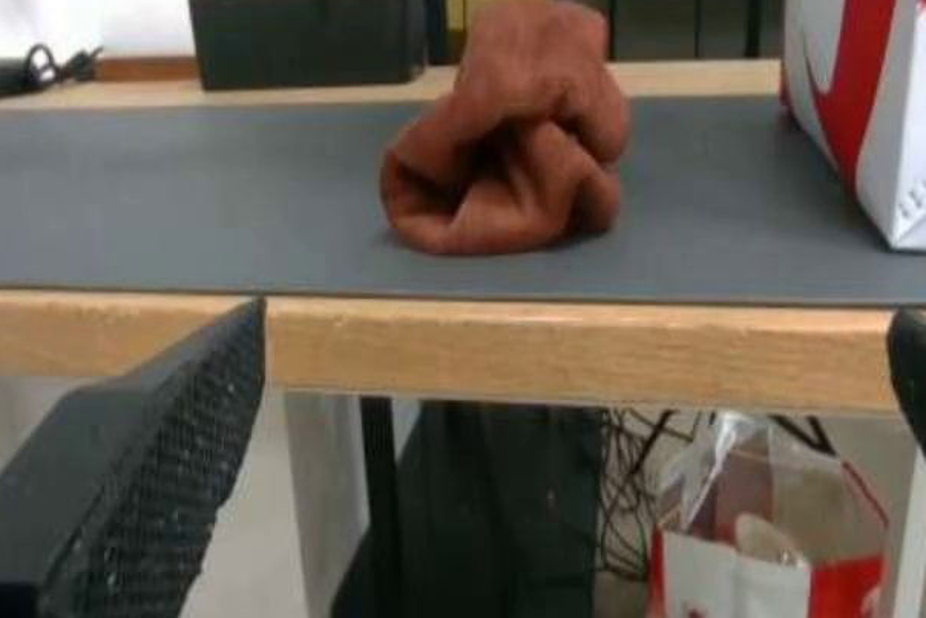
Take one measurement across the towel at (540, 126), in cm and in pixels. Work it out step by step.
Actual span ≈ 9.2 cm
Edges: (408, 126), (627, 126)
Apparent span = 627 - 408 = 219 px
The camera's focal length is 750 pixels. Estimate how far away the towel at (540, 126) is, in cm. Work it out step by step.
Depth = focal length * actual span / apparent span = 750 * 9.2 / 219 = 31.5 cm
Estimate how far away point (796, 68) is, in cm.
41.6
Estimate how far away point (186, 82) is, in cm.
89.2
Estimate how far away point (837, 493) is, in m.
1.090
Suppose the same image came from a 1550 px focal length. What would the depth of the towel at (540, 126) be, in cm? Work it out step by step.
Depth = focal length * actual span / apparent span = 1550 * 9.2 / 219 = 65.1 cm
